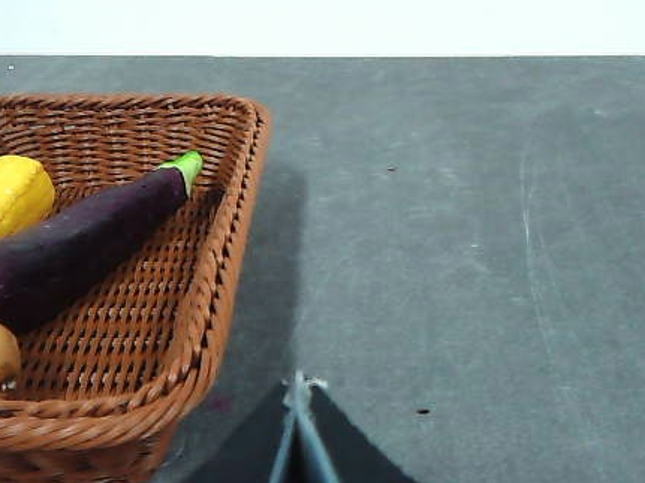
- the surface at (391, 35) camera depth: 71.6 centimeters
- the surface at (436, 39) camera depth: 71.8 centimeters
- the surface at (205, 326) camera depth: 23.8 centimeters
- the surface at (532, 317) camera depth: 34.7 centimeters
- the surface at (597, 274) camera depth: 38.1 centimeters
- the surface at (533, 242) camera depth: 40.9 centimeters
